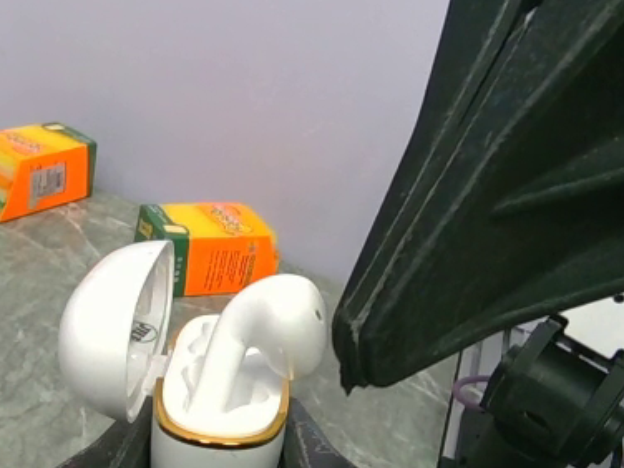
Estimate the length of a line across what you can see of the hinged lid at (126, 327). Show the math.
Real size ≈ 2.2 cm
Endpoints: (62, 319), (166, 333)
Size in pixels = sqrt((166 - 62)^2 + (333 - 319)^2) = 105 px
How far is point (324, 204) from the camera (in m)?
0.759
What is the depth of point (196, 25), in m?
0.716
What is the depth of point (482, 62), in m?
0.111
